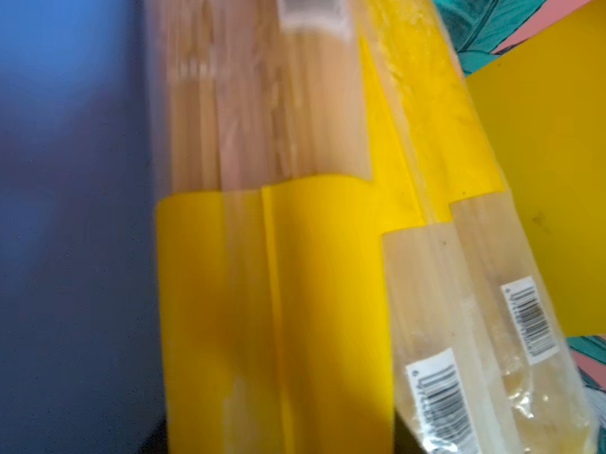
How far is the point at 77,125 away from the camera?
11.2cm

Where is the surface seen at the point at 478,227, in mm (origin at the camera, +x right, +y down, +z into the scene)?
(94, 0, 211)

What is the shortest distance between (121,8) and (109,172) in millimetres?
61

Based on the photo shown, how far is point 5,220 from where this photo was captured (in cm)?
9.5

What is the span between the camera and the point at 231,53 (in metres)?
0.092

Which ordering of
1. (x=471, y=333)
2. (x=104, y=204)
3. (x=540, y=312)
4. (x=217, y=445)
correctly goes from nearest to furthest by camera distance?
(x=217, y=445) → (x=104, y=204) → (x=471, y=333) → (x=540, y=312)

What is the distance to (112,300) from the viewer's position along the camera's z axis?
108mm

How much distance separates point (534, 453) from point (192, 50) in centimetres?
22.5

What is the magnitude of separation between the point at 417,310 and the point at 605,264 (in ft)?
0.597

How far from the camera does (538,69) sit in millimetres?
286

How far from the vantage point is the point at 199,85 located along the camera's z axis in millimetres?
91

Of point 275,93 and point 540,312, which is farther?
point 540,312

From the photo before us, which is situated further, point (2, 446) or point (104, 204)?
point (104, 204)

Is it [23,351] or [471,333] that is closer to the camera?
[23,351]

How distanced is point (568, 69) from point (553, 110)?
1.05 inches

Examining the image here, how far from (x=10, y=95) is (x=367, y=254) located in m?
0.108

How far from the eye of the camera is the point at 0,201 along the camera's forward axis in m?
0.095

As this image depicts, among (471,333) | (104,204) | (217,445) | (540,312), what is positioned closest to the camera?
(217,445)

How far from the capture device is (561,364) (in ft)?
0.692

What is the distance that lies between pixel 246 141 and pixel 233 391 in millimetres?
51

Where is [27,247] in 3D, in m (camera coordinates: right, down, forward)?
(-0.074, 0.005, 0.097)

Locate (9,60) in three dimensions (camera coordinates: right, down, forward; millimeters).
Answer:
(-87, -46, 103)

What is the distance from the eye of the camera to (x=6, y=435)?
8.6 centimetres
